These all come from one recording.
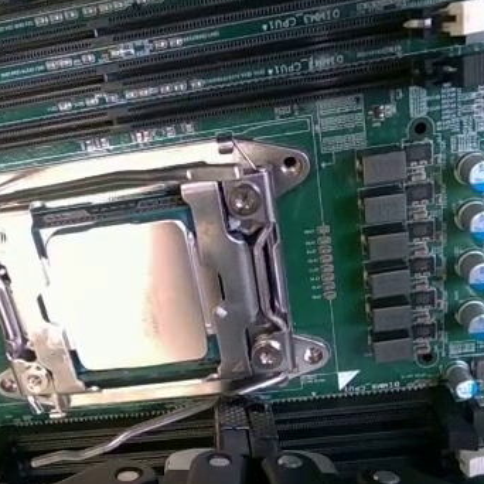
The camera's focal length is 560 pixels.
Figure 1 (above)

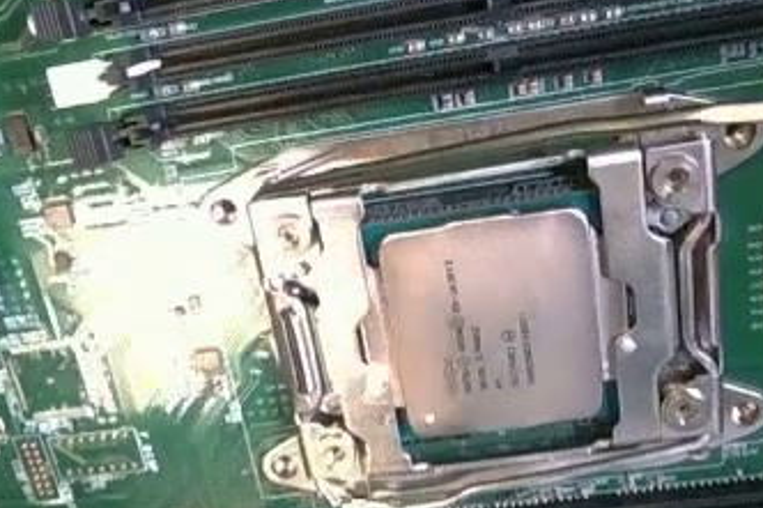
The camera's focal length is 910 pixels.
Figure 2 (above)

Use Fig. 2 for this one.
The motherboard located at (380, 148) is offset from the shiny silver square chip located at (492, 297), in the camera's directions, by 2.1 centimetres to the left, 2.7 centimetres up and 0.3 centimetres back.
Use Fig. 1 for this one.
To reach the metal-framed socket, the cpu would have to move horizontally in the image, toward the right.
